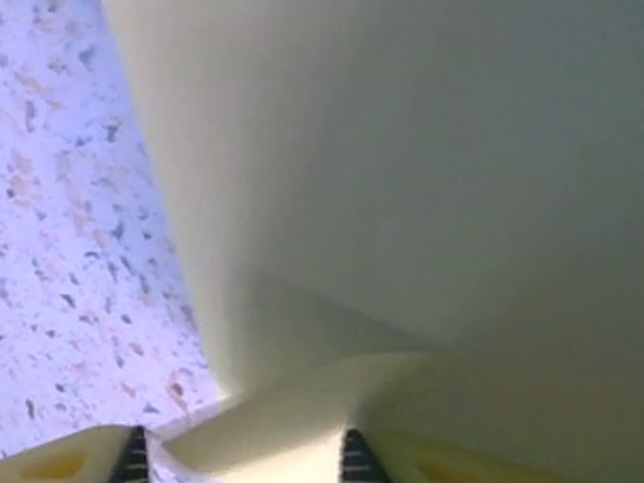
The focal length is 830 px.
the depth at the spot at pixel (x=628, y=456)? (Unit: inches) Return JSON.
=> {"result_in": 2.9}
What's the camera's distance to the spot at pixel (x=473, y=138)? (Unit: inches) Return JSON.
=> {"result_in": 2.7}
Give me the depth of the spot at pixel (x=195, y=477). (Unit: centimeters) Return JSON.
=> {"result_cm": 12.1}
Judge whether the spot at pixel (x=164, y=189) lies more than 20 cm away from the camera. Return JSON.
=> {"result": false}
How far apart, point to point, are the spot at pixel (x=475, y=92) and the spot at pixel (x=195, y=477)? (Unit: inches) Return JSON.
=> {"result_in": 3.0}
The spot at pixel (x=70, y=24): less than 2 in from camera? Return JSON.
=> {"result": false}
